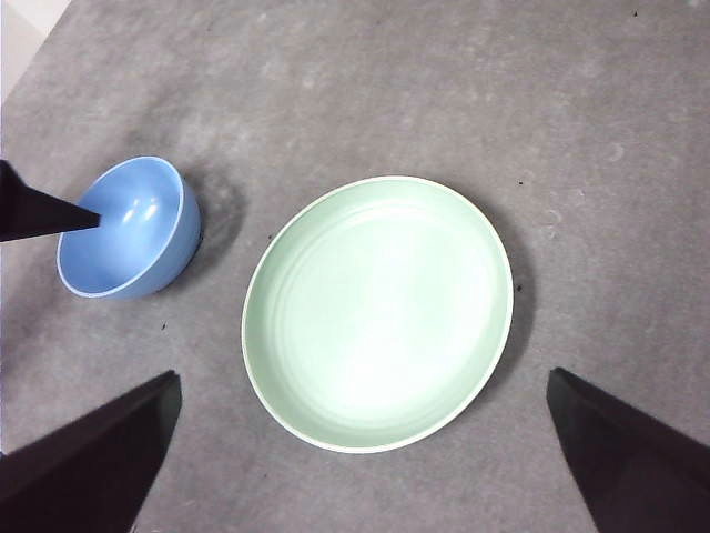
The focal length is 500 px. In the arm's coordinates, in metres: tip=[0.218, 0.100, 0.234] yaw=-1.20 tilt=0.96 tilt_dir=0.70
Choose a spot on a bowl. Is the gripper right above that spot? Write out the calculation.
Bowl: pixel (121, 227)
Spot straight below the gripper: (515, 482)
Error right in the picture ≈ -0.332 m
Error up in the picture ≈ 0.235 m
Picture right, in the arm's axes = (cos(yaw), sin(yaw)) = (cos(-1.20), sin(-1.20)) = (0.362, -0.932)
Picture up, in the arm's axes = (-sin(yaw), cos(yaw)) = (0.932, 0.362)
Move = error right * picture right + error up * picture up = -0.332 * (0.362, -0.932) + 0.235 * (0.932, 0.362) = (0.099, 0.394) m
New position = tip + move = (0.218, 0.100) + (0.099, 0.394) = (0.317, 0.494) m
Length of the move = sqrt(0.099^2 + 0.394^2) = 0.406 m
Lined up (within 0.02 m)? 0.406 >= 0.02, so no
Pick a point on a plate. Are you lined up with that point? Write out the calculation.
Plate: pixel (378, 312)
Spot straight below the gripper: (515, 482)
Error right in the picture ≈ -0.078 m
Error up in the picture ≈ 0.114 m
Picture right, in the arm's axes = (cos(yaw), sin(yaw)) = (cos(-1.20), sin(-1.20)) = (0.362, -0.932)
Picture up, in the arm's axes = (-sin(yaw), cos(yaw)) = (0.932, 0.362)
Move = error right * picture right + error up * picture up = -0.078 * (0.362, -0.932) + 0.114 * (0.932, 0.362) = (0.078, 0.114) m
New position = tip + move = (0.218, 0.100) + (0.078, 0.114) = (0.296, 0.214) m
Length of the move = sqrt(0.078^2 + 0.114^2) = 0.138 m
Lined up (within 0.02 m)? 0.138 >= 0.02, so no
